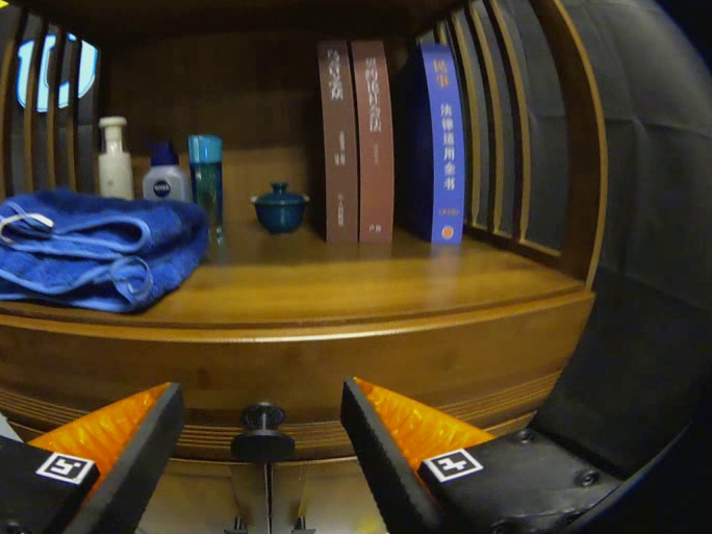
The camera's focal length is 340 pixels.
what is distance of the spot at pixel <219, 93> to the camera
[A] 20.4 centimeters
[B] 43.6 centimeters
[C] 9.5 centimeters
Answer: B
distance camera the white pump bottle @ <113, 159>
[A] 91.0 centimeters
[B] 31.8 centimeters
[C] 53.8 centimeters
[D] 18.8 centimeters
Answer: B
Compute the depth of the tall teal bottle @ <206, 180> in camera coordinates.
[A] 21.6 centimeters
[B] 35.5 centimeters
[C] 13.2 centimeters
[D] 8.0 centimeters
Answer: B
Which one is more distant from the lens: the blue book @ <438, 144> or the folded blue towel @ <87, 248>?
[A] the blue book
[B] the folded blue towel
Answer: A
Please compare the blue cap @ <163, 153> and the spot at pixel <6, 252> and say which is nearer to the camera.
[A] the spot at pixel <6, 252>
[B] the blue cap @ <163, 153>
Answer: A
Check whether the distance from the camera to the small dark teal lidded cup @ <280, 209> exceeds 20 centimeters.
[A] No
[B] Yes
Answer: B
